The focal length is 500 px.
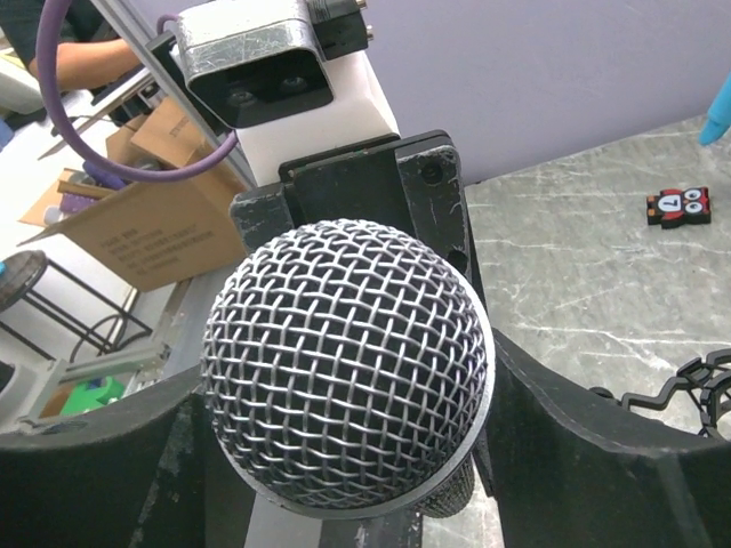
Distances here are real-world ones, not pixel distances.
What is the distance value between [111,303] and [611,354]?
8.225 ft

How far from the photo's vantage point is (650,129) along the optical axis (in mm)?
765

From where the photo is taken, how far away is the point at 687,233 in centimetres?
57.9

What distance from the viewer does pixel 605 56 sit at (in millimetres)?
694

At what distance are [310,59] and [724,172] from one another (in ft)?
2.197

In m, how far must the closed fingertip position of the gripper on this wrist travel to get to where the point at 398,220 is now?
0.054

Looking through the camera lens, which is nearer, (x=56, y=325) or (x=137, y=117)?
(x=137, y=117)

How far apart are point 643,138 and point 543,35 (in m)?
0.217

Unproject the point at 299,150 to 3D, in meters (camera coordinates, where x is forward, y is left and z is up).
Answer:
(0.193, 0.025, 0.048)

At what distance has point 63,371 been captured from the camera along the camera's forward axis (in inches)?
39.86

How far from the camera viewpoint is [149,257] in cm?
103.4

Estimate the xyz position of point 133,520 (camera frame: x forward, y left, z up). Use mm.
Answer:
(65, 30, -32)

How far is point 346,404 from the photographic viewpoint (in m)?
0.076

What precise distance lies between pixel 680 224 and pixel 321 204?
0.575 m

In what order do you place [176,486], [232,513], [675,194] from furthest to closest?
[675,194]
[232,513]
[176,486]

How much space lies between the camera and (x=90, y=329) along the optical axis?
7.912 ft

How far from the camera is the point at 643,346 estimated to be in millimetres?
517

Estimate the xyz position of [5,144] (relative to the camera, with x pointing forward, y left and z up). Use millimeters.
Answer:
(2555, 1787, 645)

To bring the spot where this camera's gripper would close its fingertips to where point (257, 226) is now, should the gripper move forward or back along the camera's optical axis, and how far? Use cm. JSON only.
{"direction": "forward", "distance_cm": 3.1}

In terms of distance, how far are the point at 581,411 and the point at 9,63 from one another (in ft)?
10.162

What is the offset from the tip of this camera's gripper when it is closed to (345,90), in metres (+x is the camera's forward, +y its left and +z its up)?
(0.033, 0.011, 0.085)

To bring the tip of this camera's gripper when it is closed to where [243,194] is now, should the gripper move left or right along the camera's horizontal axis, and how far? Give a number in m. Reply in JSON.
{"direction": "left", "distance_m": 0.049}

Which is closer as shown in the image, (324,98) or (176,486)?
(176,486)

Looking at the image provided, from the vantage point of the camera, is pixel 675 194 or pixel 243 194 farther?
pixel 675 194

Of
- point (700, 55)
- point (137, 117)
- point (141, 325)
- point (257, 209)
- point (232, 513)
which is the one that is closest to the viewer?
point (232, 513)

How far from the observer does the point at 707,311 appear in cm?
50.8

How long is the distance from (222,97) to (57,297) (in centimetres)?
259.2
